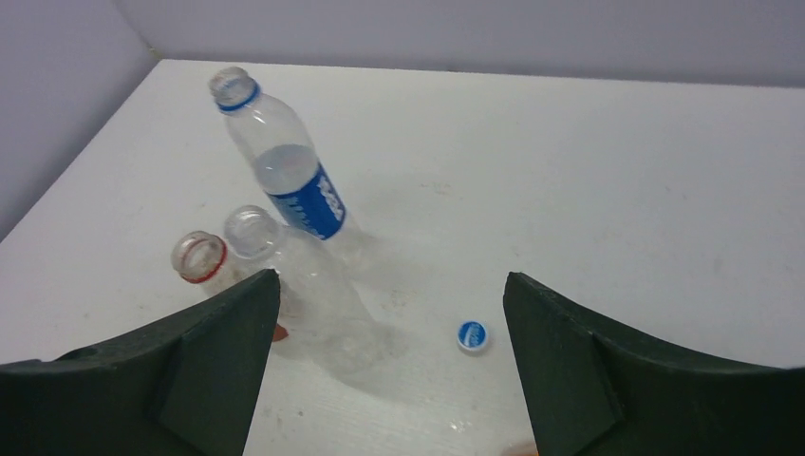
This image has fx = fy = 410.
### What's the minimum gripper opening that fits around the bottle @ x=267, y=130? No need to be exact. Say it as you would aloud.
five centimetres

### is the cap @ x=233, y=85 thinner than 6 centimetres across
yes

